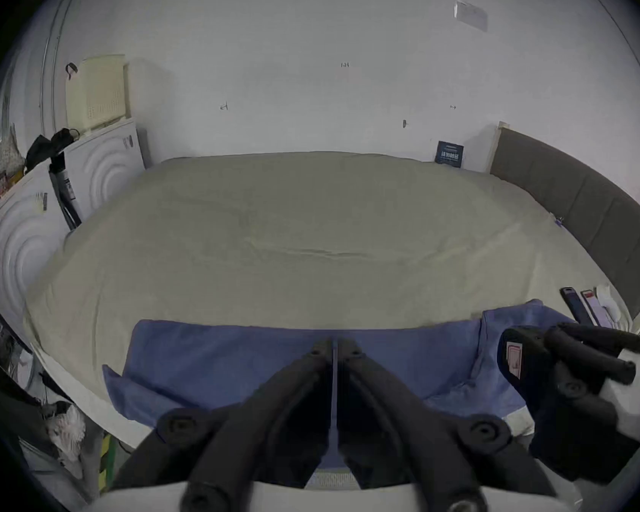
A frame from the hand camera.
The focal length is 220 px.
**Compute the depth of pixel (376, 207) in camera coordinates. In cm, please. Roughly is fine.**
Its depth is about 52 cm.

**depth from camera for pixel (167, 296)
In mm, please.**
It's about 307 mm away.

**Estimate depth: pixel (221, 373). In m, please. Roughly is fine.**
0.22 m.

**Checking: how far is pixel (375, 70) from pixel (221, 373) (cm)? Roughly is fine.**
Straight line: 124 cm.

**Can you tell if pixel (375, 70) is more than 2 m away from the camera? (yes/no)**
No.

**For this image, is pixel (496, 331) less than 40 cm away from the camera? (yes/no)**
Yes.

